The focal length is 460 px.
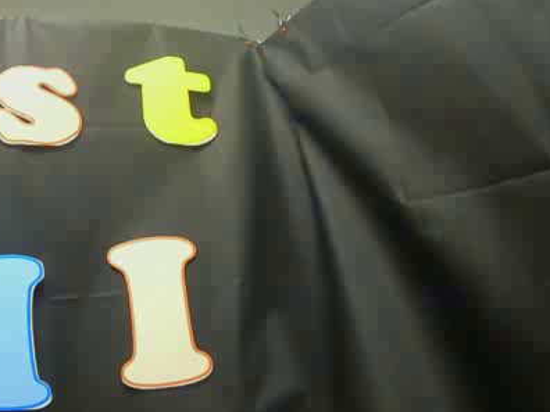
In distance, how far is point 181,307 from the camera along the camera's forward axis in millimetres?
758

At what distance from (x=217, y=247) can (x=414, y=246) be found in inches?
14.82

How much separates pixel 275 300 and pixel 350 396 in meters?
0.258

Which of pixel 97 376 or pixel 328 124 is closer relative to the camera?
pixel 97 376

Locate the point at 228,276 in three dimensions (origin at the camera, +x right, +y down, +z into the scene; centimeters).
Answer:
(-8.8, 15.0, 82.8)

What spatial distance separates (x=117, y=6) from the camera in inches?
41.09

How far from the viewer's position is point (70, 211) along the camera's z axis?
0.724 metres

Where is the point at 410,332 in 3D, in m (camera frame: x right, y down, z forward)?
(0.261, 0.222, 0.751)

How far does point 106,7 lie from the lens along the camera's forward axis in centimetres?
102.3

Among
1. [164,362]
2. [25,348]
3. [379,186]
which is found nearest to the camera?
[25,348]

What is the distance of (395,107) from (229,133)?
37.5 cm

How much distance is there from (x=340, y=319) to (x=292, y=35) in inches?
28.76

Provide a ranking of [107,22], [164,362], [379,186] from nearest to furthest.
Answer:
[164,362], [379,186], [107,22]

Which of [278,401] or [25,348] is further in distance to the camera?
[278,401]

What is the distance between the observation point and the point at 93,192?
76.3 centimetres

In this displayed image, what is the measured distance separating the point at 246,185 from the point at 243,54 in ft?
1.440

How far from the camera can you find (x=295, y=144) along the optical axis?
1015mm

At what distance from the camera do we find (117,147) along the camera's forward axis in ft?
2.711

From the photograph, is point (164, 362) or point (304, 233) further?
point (304, 233)

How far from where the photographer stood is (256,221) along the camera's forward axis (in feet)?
2.990

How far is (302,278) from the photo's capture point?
2.931 feet

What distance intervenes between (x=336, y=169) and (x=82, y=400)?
705mm

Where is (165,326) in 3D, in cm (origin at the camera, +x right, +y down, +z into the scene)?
(-18.6, 23.8, 72.9)
